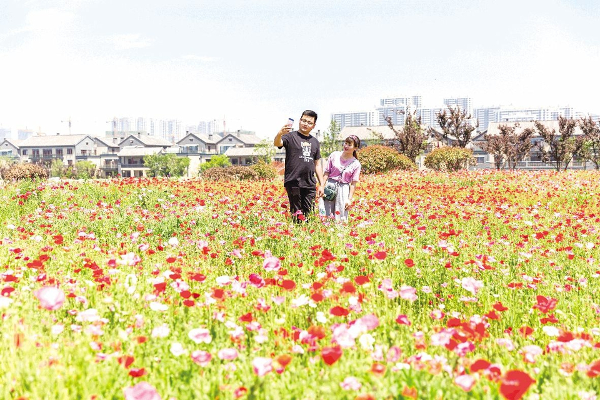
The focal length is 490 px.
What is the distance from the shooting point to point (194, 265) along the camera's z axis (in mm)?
4789

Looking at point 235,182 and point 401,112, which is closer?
point 235,182

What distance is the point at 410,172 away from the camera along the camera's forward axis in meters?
22.7

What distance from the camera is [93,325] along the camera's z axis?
2.59 m

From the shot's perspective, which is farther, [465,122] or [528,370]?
[465,122]

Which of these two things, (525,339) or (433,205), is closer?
(525,339)

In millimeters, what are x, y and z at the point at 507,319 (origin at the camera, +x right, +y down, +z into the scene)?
(1552, 894, 3639)

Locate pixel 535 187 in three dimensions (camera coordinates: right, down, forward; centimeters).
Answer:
(662, -34, 1370)

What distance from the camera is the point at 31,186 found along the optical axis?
11.4 meters

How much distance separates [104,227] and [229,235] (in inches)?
83.7

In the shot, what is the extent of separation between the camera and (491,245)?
218 inches

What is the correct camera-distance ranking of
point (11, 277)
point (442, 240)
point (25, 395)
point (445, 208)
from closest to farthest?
point (25, 395), point (11, 277), point (442, 240), point (445, 208)

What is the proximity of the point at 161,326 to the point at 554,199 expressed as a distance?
1164 centimetres

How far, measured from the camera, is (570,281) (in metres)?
4.46

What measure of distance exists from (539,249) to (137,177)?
1259 cm

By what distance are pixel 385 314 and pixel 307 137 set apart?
393 cm

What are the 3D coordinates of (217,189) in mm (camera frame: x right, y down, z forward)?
(-2211, -294, 13109)

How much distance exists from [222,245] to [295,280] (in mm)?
1638

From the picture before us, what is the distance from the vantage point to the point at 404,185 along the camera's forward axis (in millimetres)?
15305

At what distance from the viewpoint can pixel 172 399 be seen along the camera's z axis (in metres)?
2.11

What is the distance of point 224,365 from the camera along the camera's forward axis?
2.45 m

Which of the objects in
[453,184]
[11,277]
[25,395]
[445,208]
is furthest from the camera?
[453,184]

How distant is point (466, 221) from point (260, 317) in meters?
5.66
